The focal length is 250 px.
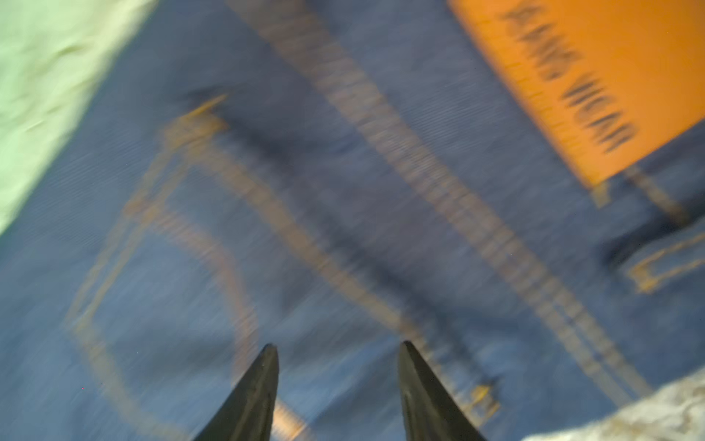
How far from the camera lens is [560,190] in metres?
0.092

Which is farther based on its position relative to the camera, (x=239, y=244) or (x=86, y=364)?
(x=86, y=364)

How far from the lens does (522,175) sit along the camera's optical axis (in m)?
0.094

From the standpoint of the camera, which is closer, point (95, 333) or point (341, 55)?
point (341, 55)

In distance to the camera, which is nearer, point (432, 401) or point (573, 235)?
point (432, 401)

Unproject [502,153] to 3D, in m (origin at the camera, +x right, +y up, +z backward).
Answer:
(0.063, 0.022, -0.094)

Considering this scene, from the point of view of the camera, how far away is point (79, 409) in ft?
0.552

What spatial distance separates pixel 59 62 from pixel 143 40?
0.053 meters

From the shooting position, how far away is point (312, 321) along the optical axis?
0.400 ft

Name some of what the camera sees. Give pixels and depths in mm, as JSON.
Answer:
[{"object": "trousers", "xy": [343, 191], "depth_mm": 108}]

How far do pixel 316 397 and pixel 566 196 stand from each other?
0.141 m

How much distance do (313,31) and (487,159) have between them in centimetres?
8.3

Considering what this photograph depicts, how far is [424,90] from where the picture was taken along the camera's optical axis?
9.5cm

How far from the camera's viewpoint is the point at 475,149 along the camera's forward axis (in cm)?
9.5

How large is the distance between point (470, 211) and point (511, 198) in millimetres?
15

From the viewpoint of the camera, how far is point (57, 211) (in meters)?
0.142

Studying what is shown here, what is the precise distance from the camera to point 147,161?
0.125 meters

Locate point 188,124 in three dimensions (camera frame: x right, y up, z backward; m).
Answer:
(-0.069, 0.040, -0.117)
